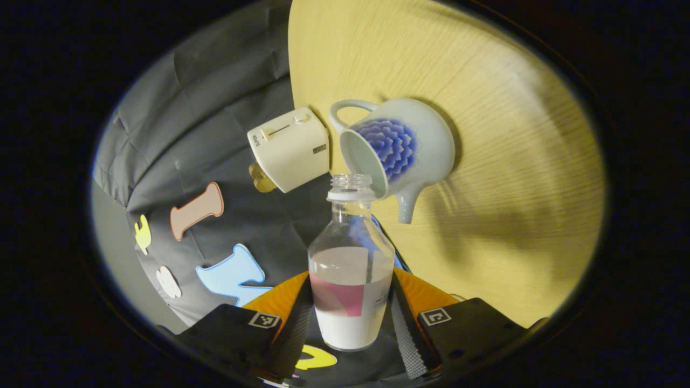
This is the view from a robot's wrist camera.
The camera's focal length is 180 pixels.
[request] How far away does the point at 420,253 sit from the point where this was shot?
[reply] 0.289 meters
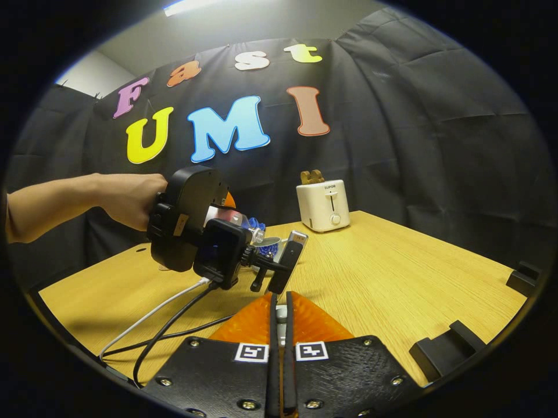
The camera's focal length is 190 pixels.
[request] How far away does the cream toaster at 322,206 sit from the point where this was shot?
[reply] 0.514 meters
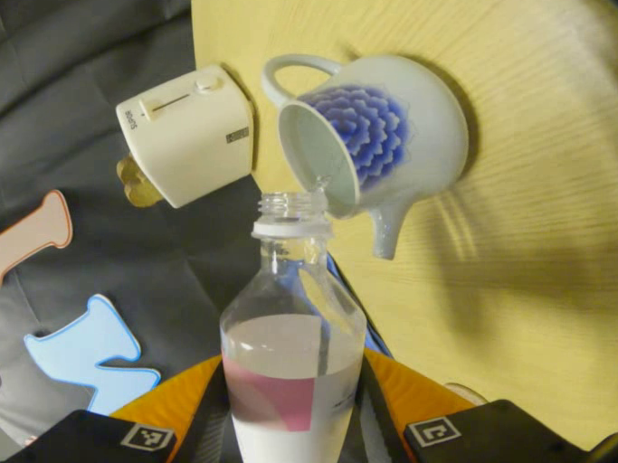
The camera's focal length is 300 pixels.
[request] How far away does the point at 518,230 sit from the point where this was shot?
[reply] 0.131 meters
